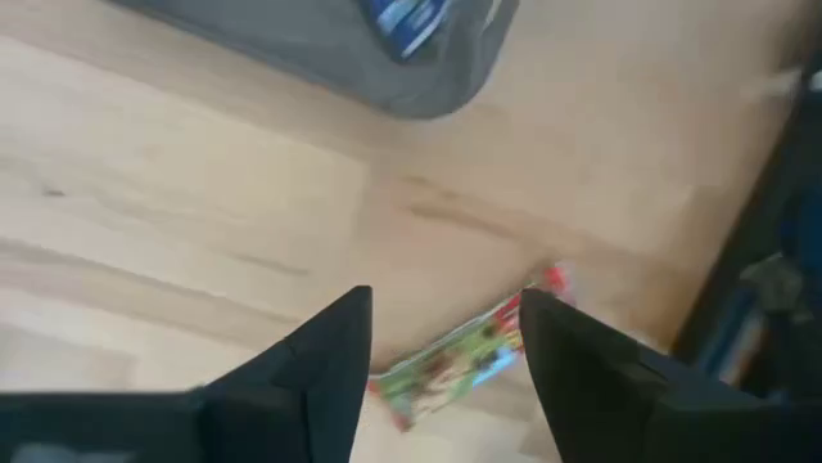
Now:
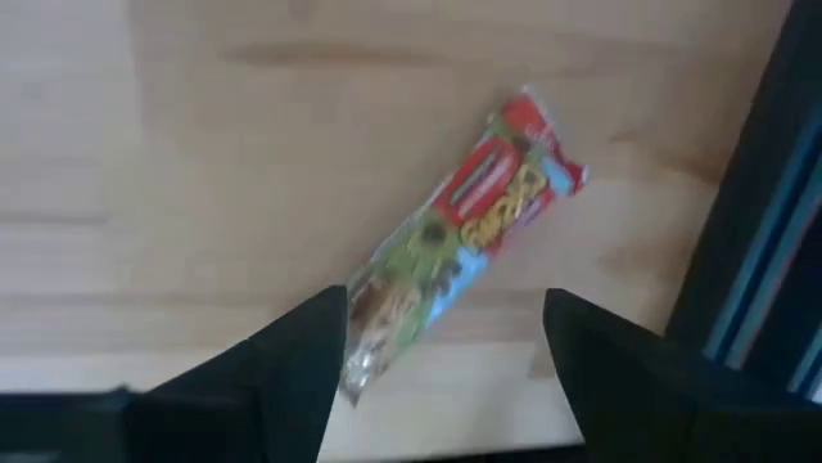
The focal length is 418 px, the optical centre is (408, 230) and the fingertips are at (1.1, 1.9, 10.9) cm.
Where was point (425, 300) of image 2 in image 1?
[474, 372]
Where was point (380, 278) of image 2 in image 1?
[453, 350]
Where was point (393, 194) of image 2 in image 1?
[467, 302]
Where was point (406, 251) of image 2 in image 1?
[473, 337]
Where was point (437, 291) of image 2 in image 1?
[481, 368]
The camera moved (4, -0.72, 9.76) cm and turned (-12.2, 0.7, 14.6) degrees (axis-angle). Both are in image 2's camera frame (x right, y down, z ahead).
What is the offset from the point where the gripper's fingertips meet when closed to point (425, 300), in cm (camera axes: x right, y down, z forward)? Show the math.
In image 1: (474, 372)
Lens distortion: small
Corrected for the turn = (474, 372) rotated by (12.2, -0.7, -14.6) degrees = (487, 260)
Shift in x = 487 - 425 = 62 px
Pixels from centre = 487 - 408 = 79 px
Depth = (focal length * move right - pixels from centre * move ahead) / shift = (418 * 4 - 79 * 9.76) / 62 = (1672 - 771.04) / 62 = 900.96 / 62 = 14.5 cm
Right of the camera = (x - centre x) * depth / focal length = (425 - 408) * 14.5 / 418 = 0.6 cm
Down from the camera = (y - centre y) * depth / focal length = (300 - 230) * 14.5 / 418 = 2.4 cm
From the fingertips = (right, down, depth) - fingertips = (0.6, 2.4, 14.5) - (1.1, 1.9, 10.9) = (-0.5, 0.5, 3.6) cm
Between the fingers? no
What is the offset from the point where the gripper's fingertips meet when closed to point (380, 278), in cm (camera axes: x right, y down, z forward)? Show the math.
In image 1: (453, 350)
Lens distortion: small
Corrected for the turn = (453, 350) rotated by (12.2, -0.7, -14.6) degrees = (463, 245)
Shift in x = 463 - 380 = 83 px
Pixels from centre = 463 - 408 = 55 px
Depth = (focal length * move right - pixels from centre * move ahead) / shift = (418 * 4 - 55 * 9.76) / 83 = (1672 - 536.8) / 83 = 1135.2 / 83 = 13.7 cm
Right of the camera = (x - centre x) * depth / focal length = (380 - 408) * 13.7 / 418 = -0.9 cm
Down from the camera = (y - centre y) * depth / focal length = (278 - 230) * 13.7 / 418 = 1.6 cm
From the fingertips = (right, down, depth) - fingertips = (-0.9, 1.6, 13.7) - (1.1, 1.9, 10.9) = (-2.0, -0.3, 2.8) cm
Between the fingers? no
